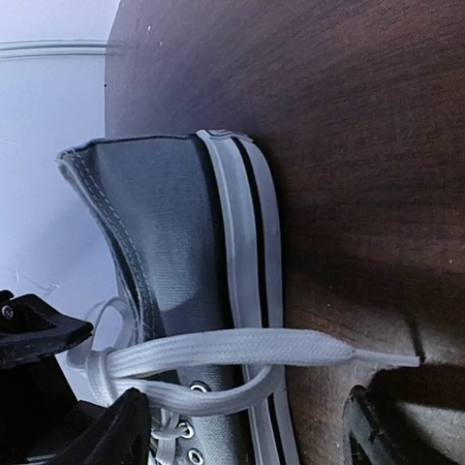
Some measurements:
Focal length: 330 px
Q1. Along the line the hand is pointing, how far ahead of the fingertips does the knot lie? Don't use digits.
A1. six millimetres

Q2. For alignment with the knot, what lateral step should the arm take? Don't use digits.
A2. fifty millimetres left

